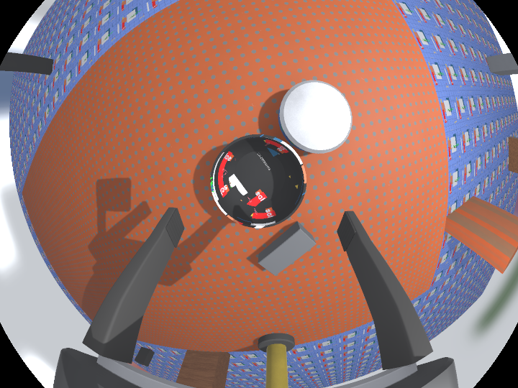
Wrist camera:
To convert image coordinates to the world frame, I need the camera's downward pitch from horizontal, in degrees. around 74 deg
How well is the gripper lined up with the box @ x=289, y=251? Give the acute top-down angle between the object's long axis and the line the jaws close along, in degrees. around 47 deg
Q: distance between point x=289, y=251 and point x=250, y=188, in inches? around 3.9 inches
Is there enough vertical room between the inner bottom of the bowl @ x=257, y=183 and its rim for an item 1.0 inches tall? yep
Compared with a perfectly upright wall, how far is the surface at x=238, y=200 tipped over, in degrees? around 37 deg
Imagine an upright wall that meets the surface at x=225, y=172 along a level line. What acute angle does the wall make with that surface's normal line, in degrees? around 58 deg
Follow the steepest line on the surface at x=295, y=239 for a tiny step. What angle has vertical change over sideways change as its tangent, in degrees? around 1 deg
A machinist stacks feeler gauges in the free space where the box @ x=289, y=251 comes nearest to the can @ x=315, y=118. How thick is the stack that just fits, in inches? around 3.7 inches
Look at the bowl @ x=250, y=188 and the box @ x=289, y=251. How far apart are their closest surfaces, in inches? around 1.2 inches
